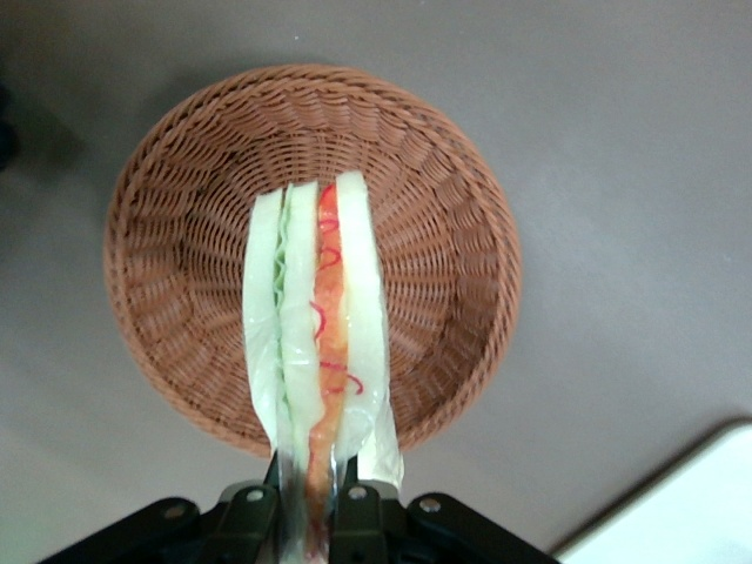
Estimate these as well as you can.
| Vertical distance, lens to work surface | 35.8 centimetres |
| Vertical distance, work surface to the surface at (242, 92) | 6.0 centimetres |
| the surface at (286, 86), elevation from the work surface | 5.8 centimetres |
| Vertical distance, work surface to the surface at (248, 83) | 5.7 centimetres |
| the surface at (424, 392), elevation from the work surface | 3.7 centimetres |
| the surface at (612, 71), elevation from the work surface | 0.0 centimetres |
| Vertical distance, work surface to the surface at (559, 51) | 0.0 centimetres |
